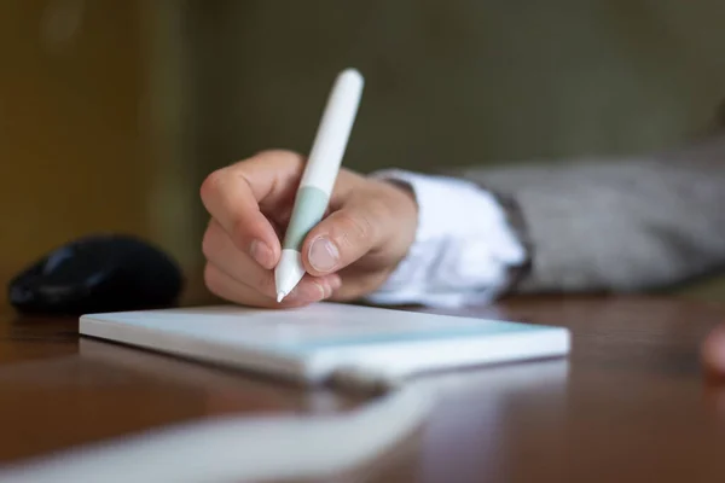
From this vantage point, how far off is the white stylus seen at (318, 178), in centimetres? About 68.5 cm.
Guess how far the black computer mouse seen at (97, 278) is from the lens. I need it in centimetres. About 74.8 cm.
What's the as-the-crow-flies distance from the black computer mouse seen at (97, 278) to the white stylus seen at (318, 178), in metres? About 0.156 m.
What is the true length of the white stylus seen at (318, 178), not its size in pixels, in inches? About 5.2 in.
